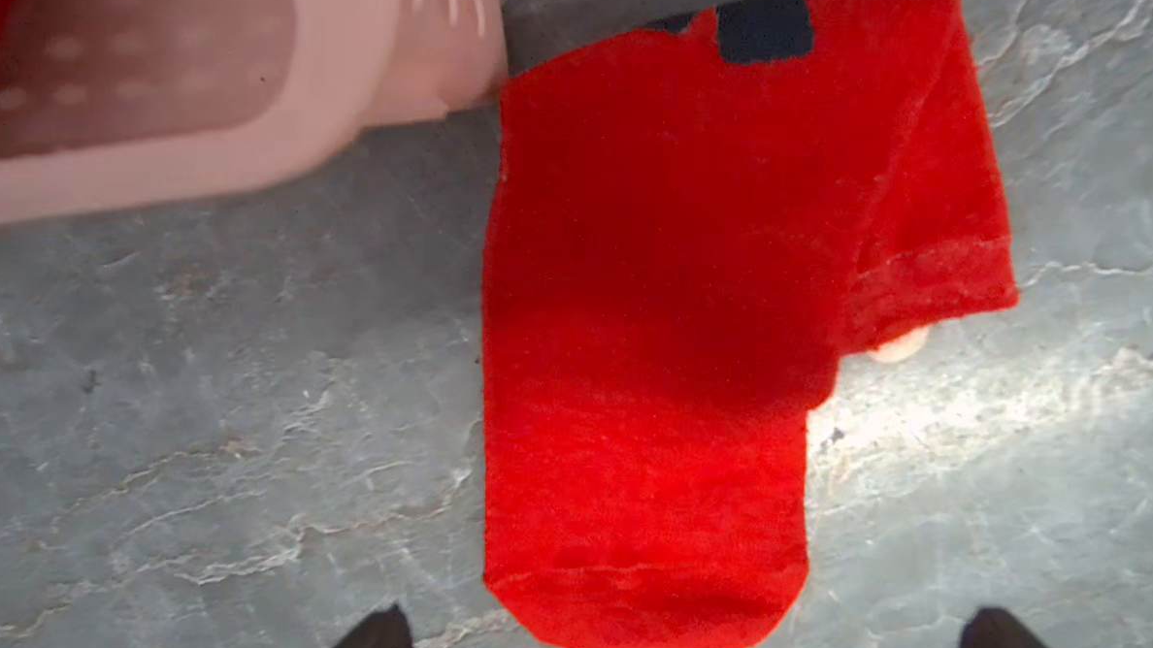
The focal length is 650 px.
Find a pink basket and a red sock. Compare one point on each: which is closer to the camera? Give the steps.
Pink basket: at (304, 3), depth ≈ 6.2 cm
Red sock: at (750, 201), depth ≈ 13.2 cm
Depths: 6.2 < 13.2
Closer to the camera: pink basket
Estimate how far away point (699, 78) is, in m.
0.127
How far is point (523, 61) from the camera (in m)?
0.144
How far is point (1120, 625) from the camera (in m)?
0.167
